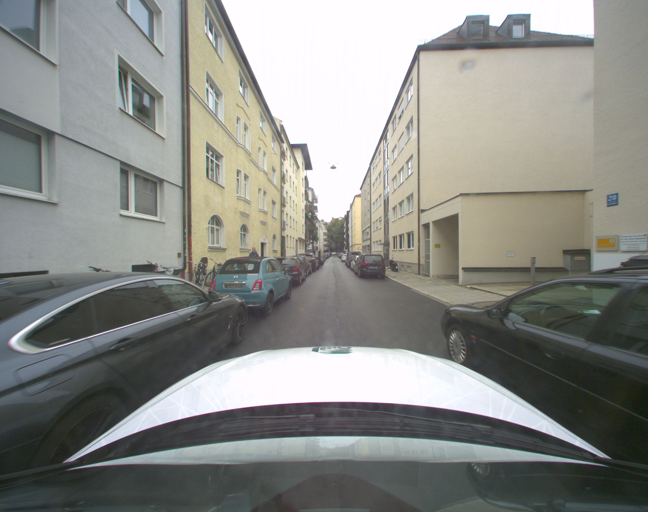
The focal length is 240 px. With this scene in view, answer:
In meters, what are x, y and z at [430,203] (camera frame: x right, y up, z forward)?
(6.63, 3.28, 15.84)

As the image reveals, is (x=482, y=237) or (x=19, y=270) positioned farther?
(x=482, y=237)

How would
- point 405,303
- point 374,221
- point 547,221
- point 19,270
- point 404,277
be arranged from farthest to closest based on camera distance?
point 374,221 > point 404,277 > point 547,221 > point 405,303 > point 19,270

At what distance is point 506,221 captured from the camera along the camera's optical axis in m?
10.8

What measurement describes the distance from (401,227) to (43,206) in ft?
64.6

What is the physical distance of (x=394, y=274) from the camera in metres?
17.6

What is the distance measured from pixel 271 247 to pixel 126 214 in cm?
1575

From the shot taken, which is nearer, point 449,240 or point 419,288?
point 419,288

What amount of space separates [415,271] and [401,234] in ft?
15.2

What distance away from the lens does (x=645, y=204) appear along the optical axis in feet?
15.0

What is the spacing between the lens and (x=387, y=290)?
10430 millimetres

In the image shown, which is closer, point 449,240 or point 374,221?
point 449,240

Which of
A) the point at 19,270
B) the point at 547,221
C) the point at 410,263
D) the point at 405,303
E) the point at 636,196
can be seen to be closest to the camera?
the point at 19,270

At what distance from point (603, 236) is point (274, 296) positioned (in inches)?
301

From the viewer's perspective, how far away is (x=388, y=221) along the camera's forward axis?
25678 millimetres

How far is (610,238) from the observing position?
5.11 metres

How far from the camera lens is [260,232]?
19241 millimetres

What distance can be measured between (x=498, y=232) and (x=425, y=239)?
509 cm

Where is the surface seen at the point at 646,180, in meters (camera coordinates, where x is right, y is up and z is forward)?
(5.92, 1.36, 4.52)

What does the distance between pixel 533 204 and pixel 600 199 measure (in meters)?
6.23

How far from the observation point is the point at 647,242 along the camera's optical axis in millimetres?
4539

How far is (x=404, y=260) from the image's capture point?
64.7 feet

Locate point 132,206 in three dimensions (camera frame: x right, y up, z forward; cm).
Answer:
(-574, 140, 712)
